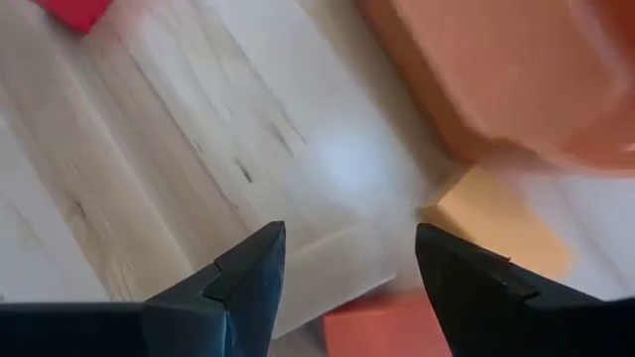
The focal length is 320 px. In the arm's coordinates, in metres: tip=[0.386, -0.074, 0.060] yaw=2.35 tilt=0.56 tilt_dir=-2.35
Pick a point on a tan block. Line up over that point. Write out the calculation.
Tan block: pixel (332, 260)
Spot straight below the gripper: (342, 237)
Error right in the image ≈ -0.005 m
Error up in the image ≈ -0.012 m
Image right, in the arm's axes = (cos(yaw), sin(yaw)) = (cos(2.35), sin(2.35)) = (-0.703, 0.711)
Image up, in the arm's axes = (-sin(yaw), cos(yaw)) = (-0.711, -0.703)
Move = error right * image right + error up * image up = -0.005 * (-0.703, 0.711) + (-0.012) * (-0.711, -0.703) = (0.012, 0.005) m
Target = tip + move = (0.386, -0.074) + (0.012, 0.005) = (0.398, -0.069) m
Distance to move = sqrt(0.012^2 + 0.005^2) = 0.013 m
Lined up before the move (within 0.02 m)? 0.013 < 0.02, so yes
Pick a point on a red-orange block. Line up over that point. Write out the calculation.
Red-orange block: pixel (387, 325)
Spot straight below the gripper: (342, 237)
Error right in the image ≈ 0.019 m
Error up in the image ≈ -0.039 m
Image right, in the arm's axes = (cos(yaw), sin(yaw)) = (cos(2.35), sin(2.35)) = (-0.703, 0.711)
Image up, in the arm's axes = (-sin(yaw), cos(yaw)) = (-0.711, -0.703)
Move = error right * image right + error up * image up = 0.019 * (-0.703, 0.711) + (-0.039) * (-0.711, -0.703) = (0.014, 0.041) m
Target = tip + move = (0.386, -0.074) + (0.014, 0.041) = (0.400, -0.033) m
Distance to move = sqrt(0.014^2 + 0.041^2) = 0.043 m
Lined up before the move (within 0.02 m)? 0.043 >= 0.02, so no
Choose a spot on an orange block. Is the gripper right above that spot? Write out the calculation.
Orange block: pixel (497, 230)
Spot straight below the gripper: (342, 237)
Error right in the image ≈ 0.067 m
Error up in the image ≈ 0.003 m
Image right, in the arm's axes = (cos(yaw), sin(yaw)) = (cos(2.35), sin(2.35)) = (-0.703, 0.711)
Image up, in the arm's axes = (-sin(yaw), cos(yaw)) = (-0.711, -0.703)
Move = error right * image right + error up * image up = 0.067 * (-0.703, 0.711) + 0.003 * (-0.711, -0.703) = (-0.049, 0.046) m
Target = tip + move = (0.386, -0.074) + (-0.049, 0.046) = (0.337, -0.028) m
Distance to move = sqrt((-0.049)^2 + 0.046^2) = 0.067 m
Lined up (within 0.02 m)? 0.067 >= 0.02, so no
